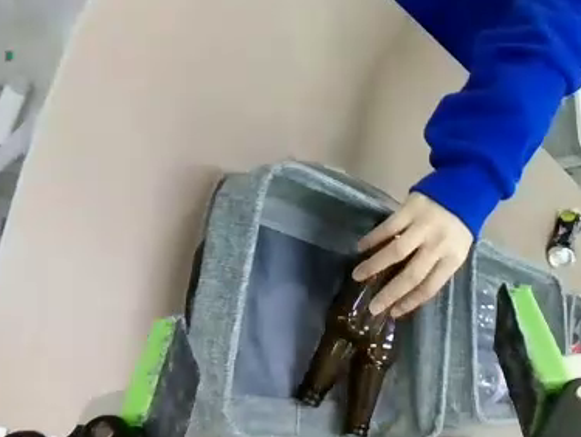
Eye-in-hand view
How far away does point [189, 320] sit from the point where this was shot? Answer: About 45.2 centimeters.
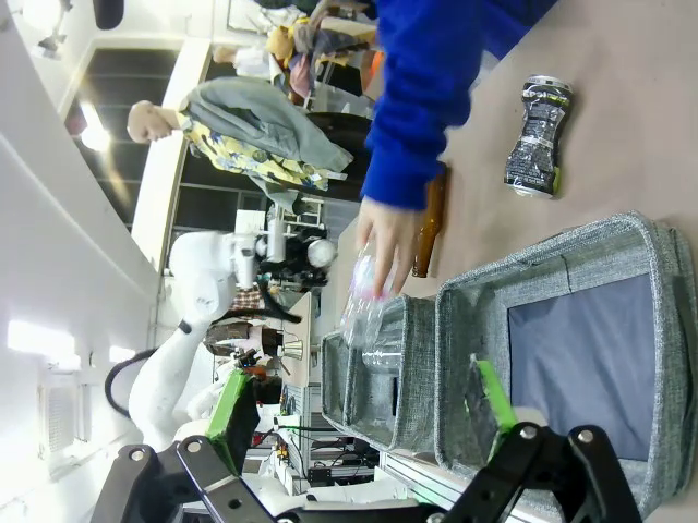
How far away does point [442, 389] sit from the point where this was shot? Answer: About 43.4 centimeters.
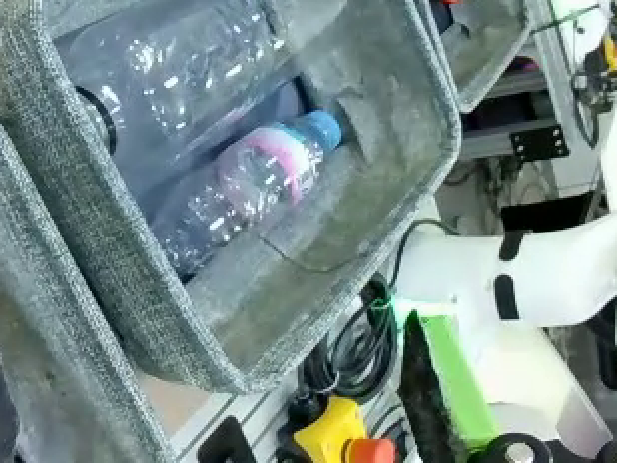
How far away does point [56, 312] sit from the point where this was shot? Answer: About 29.1 centimeters.
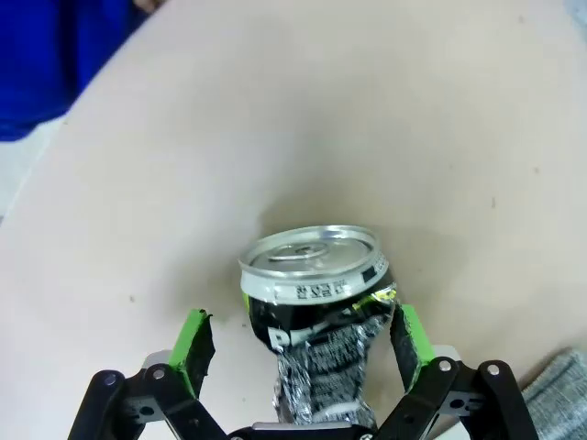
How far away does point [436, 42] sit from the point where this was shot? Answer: About 13.0 centimeters.
